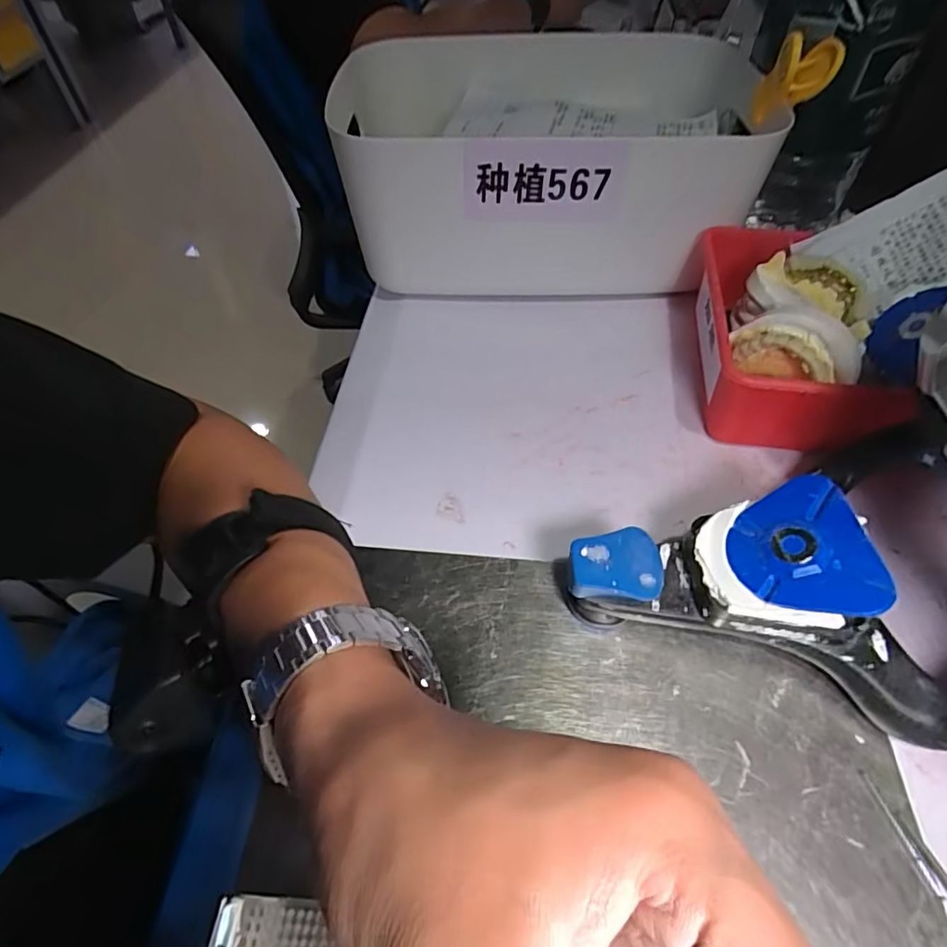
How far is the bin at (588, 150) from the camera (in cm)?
44.6
